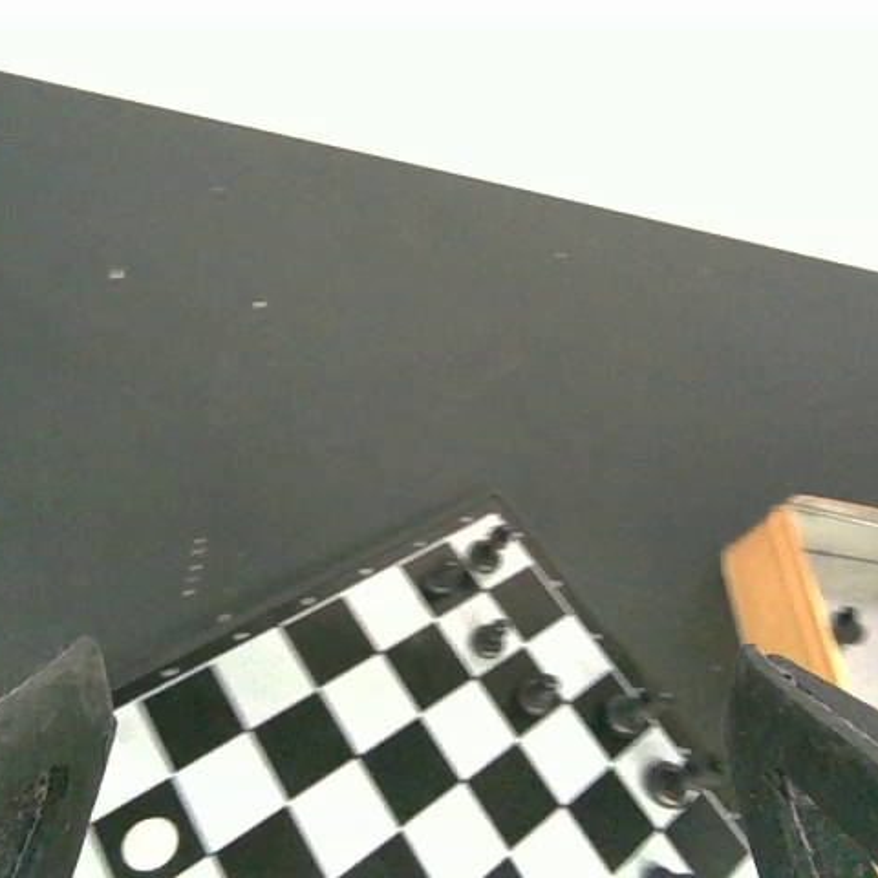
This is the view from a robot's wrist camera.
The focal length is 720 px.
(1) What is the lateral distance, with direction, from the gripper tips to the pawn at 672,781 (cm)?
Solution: Right by 10.9 centimetres.
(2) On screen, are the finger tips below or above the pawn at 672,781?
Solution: Above.
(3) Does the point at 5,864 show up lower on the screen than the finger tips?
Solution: Yes.
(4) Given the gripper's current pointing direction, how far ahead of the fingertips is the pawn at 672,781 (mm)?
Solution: 146 millimetres.
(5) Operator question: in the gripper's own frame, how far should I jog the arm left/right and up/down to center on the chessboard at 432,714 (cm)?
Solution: Right by 0.4 centimetres / down by 16.6 centimetres.
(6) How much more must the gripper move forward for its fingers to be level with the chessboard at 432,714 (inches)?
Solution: 6.1 inches.
